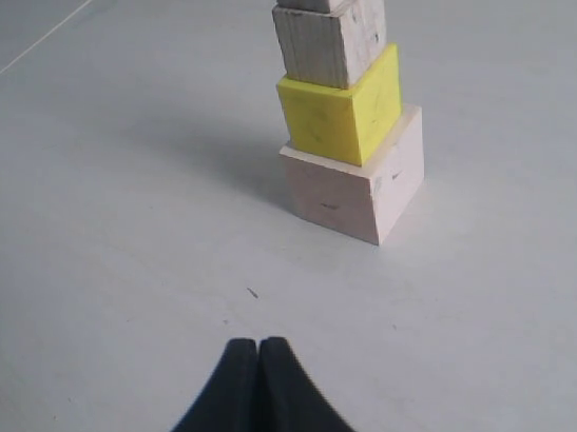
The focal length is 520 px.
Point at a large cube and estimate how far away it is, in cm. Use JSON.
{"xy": [353, 190], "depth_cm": 37.4}
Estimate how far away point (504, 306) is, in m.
0.357
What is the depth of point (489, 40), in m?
0.536
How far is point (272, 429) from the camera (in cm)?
8.8
